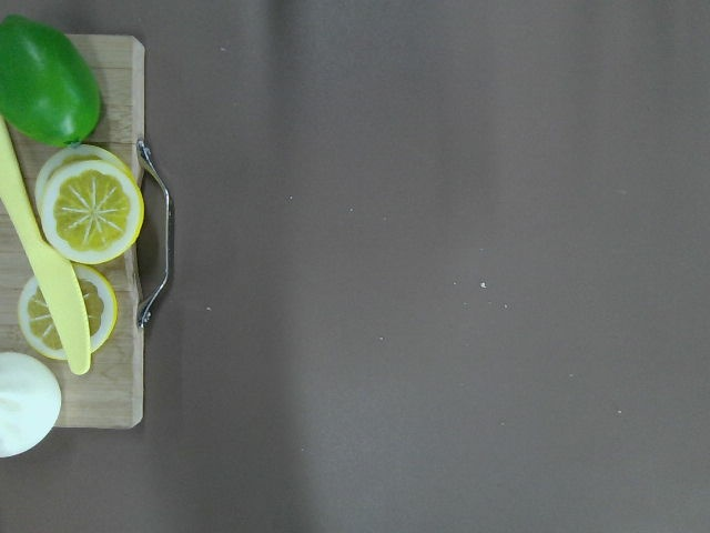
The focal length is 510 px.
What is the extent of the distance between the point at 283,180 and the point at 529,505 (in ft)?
0.875

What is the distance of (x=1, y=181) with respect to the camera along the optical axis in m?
0.300

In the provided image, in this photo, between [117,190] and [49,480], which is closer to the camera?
[117,190]

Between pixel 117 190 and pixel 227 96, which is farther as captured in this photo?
pixel 227 96

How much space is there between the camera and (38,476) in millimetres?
329

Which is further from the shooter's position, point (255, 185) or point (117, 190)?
point (255, 185)

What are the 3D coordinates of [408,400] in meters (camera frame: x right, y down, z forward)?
(0.034, 0.088, 0.333)

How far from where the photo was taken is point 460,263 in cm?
33.1

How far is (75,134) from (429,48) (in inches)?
8.47

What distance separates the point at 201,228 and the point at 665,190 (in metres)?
0.300

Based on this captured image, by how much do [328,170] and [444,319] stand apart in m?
0.121

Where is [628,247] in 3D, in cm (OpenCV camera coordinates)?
(17.6, -1.2, 33.3)

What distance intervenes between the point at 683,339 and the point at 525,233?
127 mm

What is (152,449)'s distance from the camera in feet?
1.085

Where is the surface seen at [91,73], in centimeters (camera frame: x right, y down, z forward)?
(-15.0, -10.8, 29.1)

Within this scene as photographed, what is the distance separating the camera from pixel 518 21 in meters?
0.325

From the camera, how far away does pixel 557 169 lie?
33.0cm

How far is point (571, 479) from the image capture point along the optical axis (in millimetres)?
338

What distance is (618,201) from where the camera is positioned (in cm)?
33.1

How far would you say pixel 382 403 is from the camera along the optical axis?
33.3cm

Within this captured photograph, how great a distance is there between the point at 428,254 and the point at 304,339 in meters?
0.097
